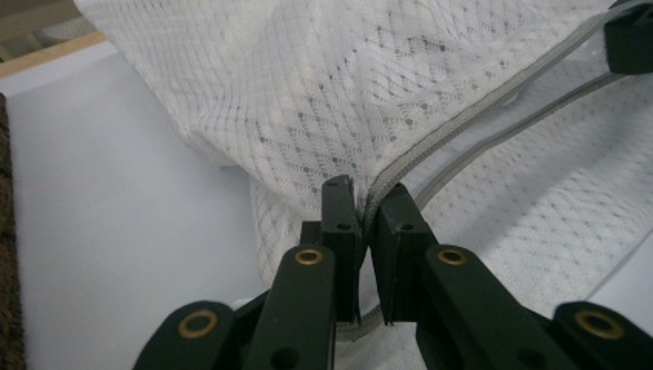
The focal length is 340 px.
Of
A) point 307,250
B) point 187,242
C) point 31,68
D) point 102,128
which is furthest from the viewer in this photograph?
point 31,68

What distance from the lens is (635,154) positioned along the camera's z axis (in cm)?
16.0

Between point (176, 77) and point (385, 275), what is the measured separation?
0.155m

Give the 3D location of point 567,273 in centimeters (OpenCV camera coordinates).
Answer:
(8.5, 3.1, 11.7)

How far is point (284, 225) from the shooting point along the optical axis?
132 mm

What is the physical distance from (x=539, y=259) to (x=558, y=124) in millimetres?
90

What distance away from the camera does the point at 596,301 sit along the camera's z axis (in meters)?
0.114

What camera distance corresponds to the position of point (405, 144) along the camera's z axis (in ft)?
0.322

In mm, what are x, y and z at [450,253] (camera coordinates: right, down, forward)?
(25, 14, 69)

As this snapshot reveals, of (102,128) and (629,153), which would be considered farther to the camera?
(102,128)

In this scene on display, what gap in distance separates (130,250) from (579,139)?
0.754 ft

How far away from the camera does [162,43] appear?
18.1 cm

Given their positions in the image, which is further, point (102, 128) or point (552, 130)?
point (102, 128)

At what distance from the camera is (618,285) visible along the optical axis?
11.9 cm

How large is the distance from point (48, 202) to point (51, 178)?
2.0 centimetres

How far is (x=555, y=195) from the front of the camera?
5.75 inches

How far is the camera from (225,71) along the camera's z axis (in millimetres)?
171
